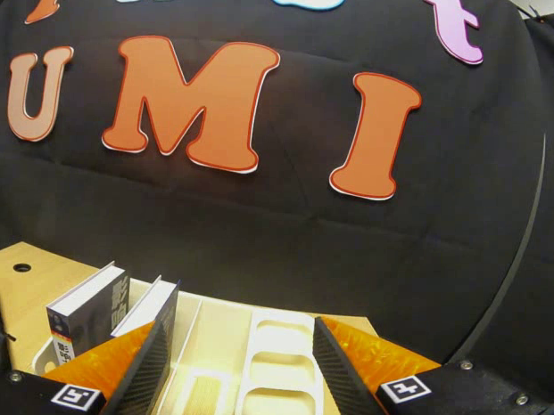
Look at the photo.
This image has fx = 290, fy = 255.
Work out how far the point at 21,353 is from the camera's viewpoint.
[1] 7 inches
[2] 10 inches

2

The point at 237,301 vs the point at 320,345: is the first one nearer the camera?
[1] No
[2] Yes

1

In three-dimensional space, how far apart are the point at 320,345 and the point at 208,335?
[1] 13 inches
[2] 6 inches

1

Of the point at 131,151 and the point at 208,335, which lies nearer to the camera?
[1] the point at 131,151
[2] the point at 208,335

2

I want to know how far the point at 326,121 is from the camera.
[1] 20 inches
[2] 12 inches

1

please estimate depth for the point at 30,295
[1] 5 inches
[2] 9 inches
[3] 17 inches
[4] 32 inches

3

